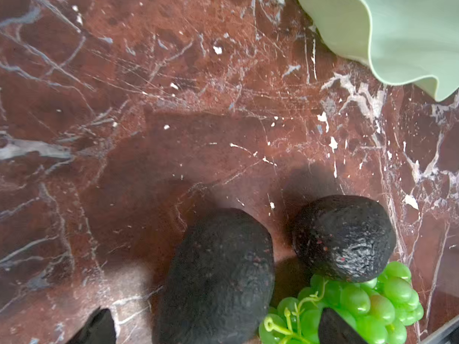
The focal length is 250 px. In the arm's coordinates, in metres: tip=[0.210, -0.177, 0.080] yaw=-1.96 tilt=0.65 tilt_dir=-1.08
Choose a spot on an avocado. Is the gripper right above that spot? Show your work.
Avocado: pixel (218, 288)
Where the gripper would land: (184, 291)
Error right in the image ~ 0.014 m
Error up in the image ~ 0.002 m
Image right, in the arm's axes = (cos(yaw), sin(yaw)) = (cos(-1.96), sin(-1.96)) = (-0.379, -0.925)
Image up, in the arm's axes = (-sin(yaw), cos(yaw)) = (0.925, -0.379)
Move = error right * image right + error up * image up = 0.014 * (-0.379, -0.925) + 0.002 * (0.925, -0.379) = (-0.003, -0.014) m
Target = tip + move = (0.210, -0.177) + (-0.003, -0.014) = (0.207, -0.191) m
Distance to move = sqrt((-0.003)**2 + (-0.014)**2) = 0.014 m
Lined up (within 0.02 m)? 0.014 < 0.02, so yes
